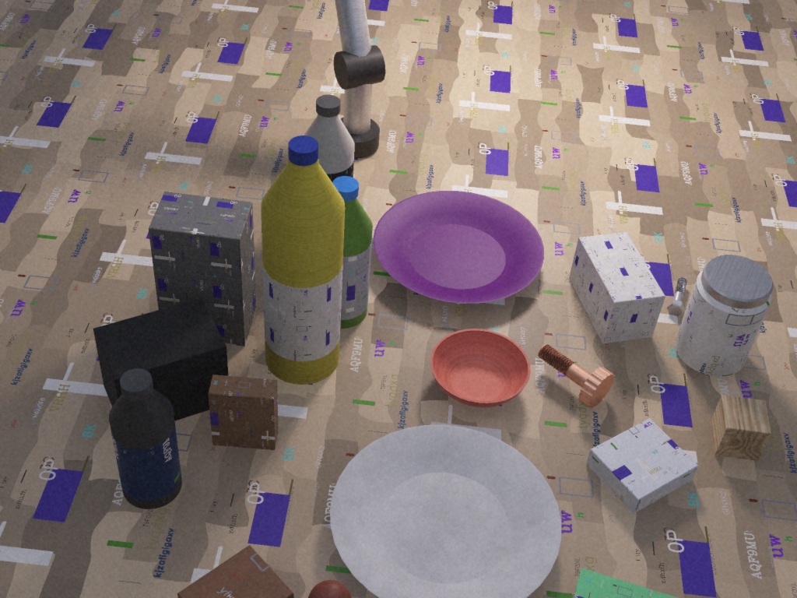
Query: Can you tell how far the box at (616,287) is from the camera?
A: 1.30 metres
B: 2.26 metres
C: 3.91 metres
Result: A: 1.30 metres
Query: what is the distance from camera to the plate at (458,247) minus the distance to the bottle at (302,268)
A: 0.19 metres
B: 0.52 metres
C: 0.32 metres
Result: C: 0.32 metres
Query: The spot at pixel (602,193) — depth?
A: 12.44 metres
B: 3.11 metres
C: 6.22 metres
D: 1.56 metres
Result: D: 1.56 metres
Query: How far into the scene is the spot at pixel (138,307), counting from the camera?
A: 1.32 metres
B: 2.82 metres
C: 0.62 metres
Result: A: 1.32 metres
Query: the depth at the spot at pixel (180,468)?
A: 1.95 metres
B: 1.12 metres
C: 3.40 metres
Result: B: 1.12 metres
